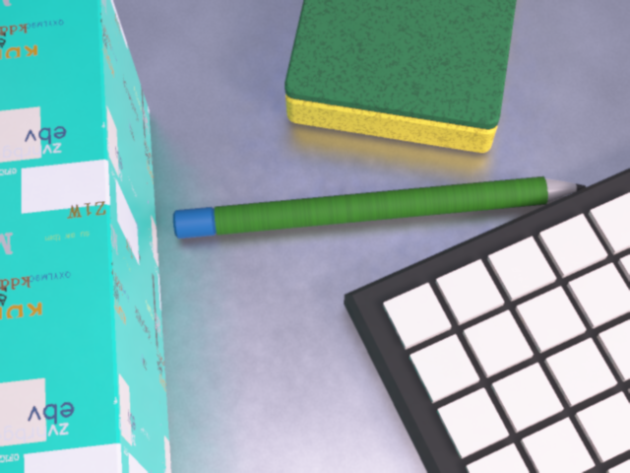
Compute the norm of the vector from the pen near [369, 206] to the surface at [488, 195]. I need it in mm. Answer in JSON. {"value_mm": 41}
Does the pen near [369, 206] lie beyond 180 millimetres of the camera? Answer in JSON. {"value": true}
Does the surface at [462, 114] lie farther from the camera than the surface at [139, 403]? Answer in JSON. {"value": true}
Estimate the distance between the camera and the surface at [328, 5]. I need it in mm. Answer in JSON. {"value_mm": 375}
Any idea how far the surface at [379, 379] is from the surface at [328, 5], in mm? Answer in JSON. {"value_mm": 132}
Work out how far the surface at [435, 93] is from the camera's viewpoint. I need it in mm. Answer in JSON. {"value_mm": 361}
The surface at [74, 66] — depth, in mm? Answer in JSON. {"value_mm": 291}
Distance between the surface at [462, 114] and the surface at [74, 66] please
I need it in mm. Answer in JSON. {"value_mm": 133}
